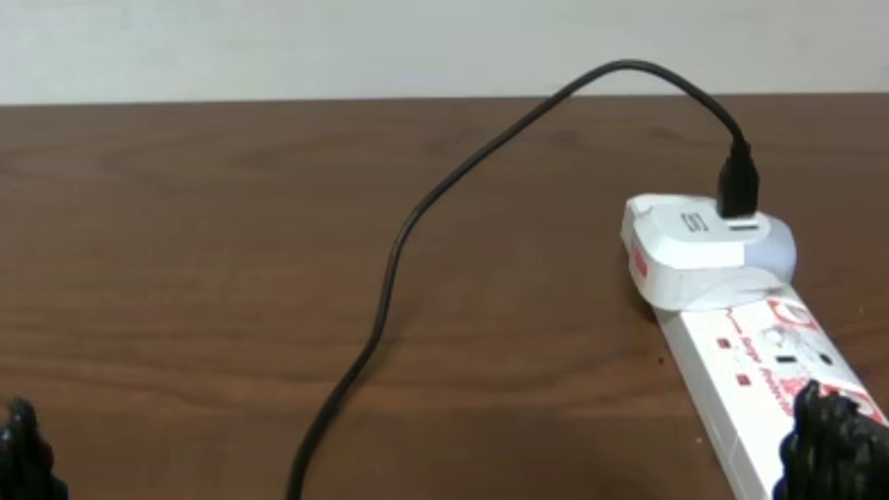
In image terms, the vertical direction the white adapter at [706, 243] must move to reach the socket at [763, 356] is down.
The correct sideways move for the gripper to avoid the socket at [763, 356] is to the left.
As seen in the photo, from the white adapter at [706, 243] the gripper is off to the left.
